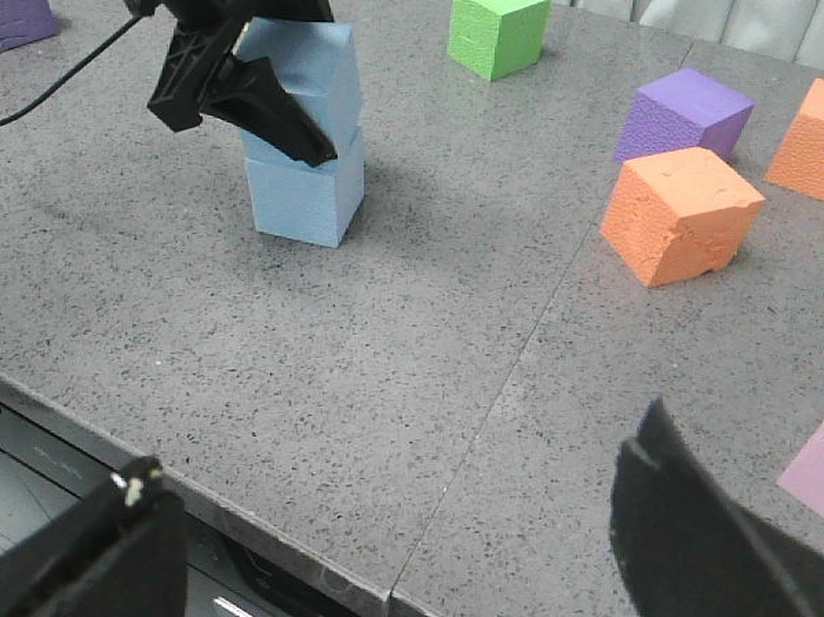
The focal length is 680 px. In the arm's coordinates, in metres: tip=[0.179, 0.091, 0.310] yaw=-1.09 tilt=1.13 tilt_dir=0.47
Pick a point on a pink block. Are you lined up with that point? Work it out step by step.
Pink block: at (801, 481)
Where the gripper would land if it went straight down: below the picture
Offset right in the picture ~ 0.205 m
Offset up in the picture ~ 0.118 m
Picture right, in the arm's axes = (cos(yaw), sin(yaw)) = (cos(-1.09), sin(-1.09)) = (0.462, -0.887)
Picture up, in the arm's axes = (-sin(yaw), cos(yaw)) = (0.887, 0.462)
Move = offset right * picture right + offset up * picture up = 0.205 * (0.462, -0.887) + 0.118 * (0.887, 0.462) = (0.199, -0.127) m
New position = tip + move = (0.179, 0.091) + (0.199, -0.127) = (0.378, -0.036) m
Length of the move = sqrt(0.199**2 + (-0.127)**2) = 0.236 m
Lined up (within 0.02 m)? 0.236 >= 0.02, so no
